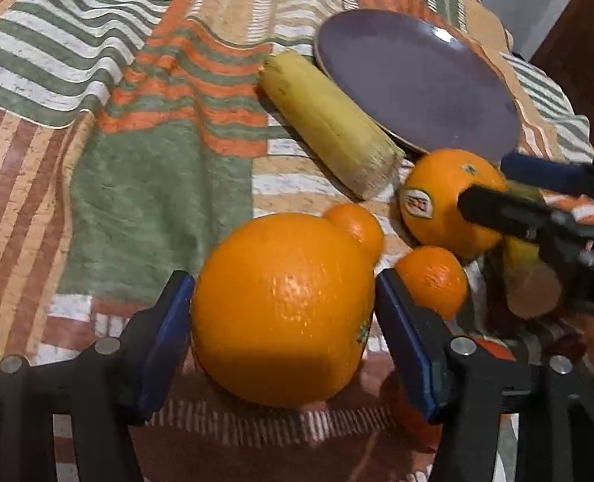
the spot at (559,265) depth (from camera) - 98 mm.
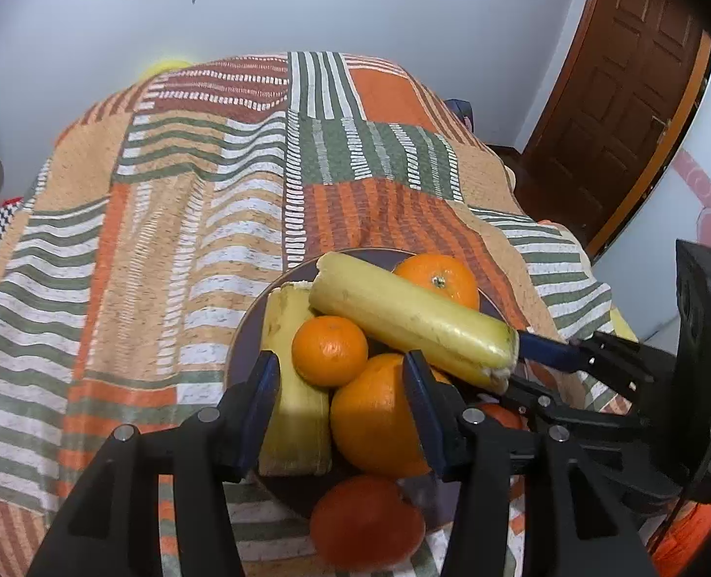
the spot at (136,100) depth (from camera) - 240 mm.
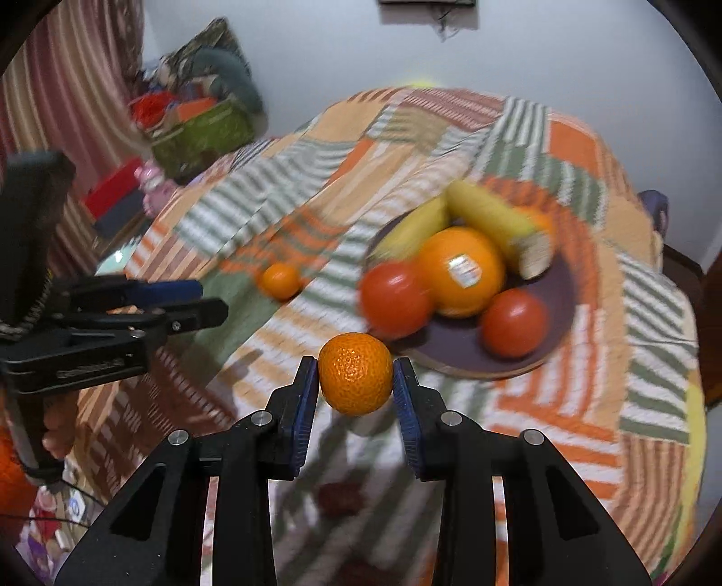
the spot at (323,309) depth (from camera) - 229 mm.
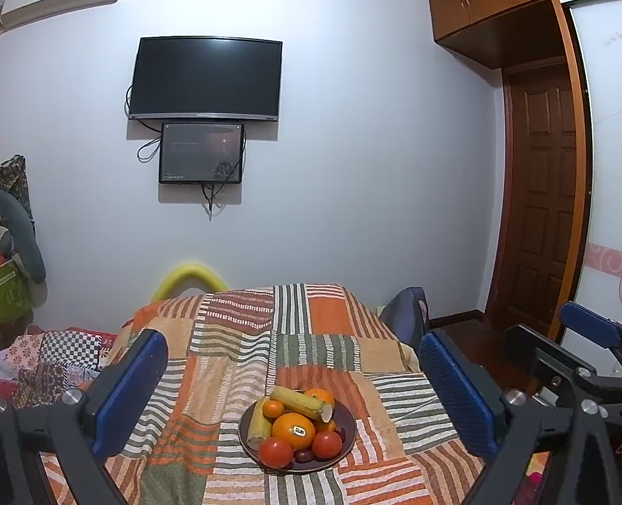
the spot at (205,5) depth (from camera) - 1154 mm.
